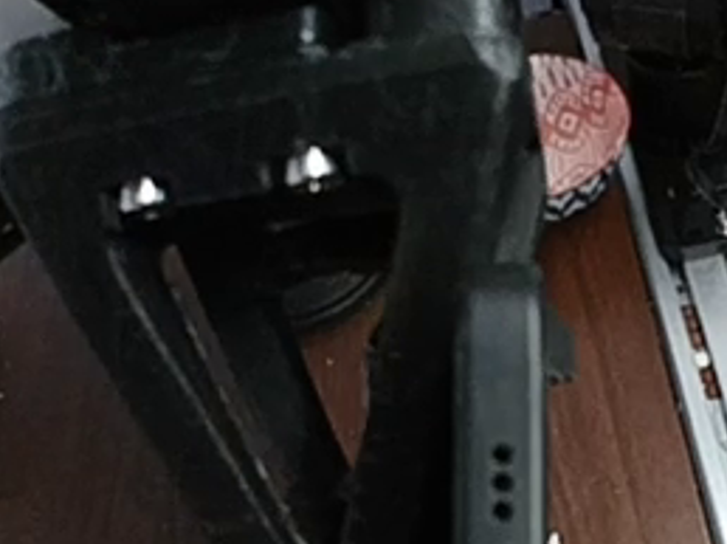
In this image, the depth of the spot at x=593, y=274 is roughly 491 mm.
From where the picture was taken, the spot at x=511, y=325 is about 80 mm away.
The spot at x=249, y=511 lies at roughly 113 mm from the camera.
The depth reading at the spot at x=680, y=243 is 474 mm.
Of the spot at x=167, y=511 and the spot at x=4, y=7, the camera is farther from the spot at x=167, y=511.
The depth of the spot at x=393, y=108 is 100 mm.
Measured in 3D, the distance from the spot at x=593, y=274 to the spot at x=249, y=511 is 403 mm.
